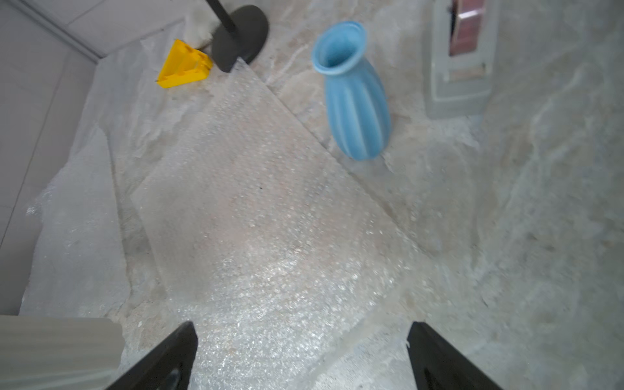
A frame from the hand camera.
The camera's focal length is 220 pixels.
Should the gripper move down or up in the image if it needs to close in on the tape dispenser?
Up.
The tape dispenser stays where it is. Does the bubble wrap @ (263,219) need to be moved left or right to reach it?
Right.
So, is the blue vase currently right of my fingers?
Yes.
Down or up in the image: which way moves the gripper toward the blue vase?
Up.
